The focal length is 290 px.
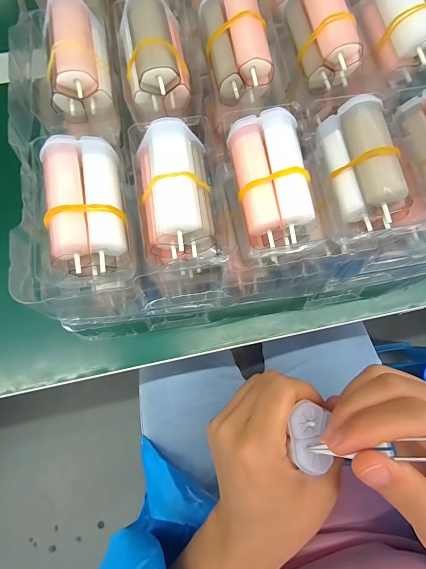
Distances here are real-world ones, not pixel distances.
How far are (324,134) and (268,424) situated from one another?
17.0 cm

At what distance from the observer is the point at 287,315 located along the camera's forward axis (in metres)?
0.232

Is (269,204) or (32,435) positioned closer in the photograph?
(269,204)

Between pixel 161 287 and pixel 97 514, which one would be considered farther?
pixel 97 514

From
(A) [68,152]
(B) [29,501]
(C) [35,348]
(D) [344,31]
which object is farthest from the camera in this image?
(B) [29,501]

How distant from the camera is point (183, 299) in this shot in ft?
0.630

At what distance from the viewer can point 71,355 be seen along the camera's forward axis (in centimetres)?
22.4

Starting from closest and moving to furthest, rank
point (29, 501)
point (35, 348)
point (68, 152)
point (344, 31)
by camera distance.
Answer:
point (68, 152), point (344, 31), point (35, 348), point (29, 501)

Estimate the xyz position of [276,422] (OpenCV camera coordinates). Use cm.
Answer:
(3.6, 7.7, 16.3)

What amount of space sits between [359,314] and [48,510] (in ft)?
3.100

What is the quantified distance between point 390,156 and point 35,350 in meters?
0.266

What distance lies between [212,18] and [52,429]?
96.7 cm

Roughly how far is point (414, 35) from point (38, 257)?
25.0 centimetres

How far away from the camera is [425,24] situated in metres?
0.170

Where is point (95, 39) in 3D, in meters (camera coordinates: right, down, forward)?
(-0.075, -0.157, 0.186)

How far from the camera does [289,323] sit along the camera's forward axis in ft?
0.760

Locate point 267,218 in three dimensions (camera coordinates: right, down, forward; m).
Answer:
(0.029, -0.035, 0.151)

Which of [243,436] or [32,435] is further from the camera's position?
[32,435]

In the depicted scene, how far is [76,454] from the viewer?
817mm

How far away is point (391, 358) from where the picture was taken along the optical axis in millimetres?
896

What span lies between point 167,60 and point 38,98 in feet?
0.264

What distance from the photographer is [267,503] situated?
0.160 metres

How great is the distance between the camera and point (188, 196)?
14.6 cm
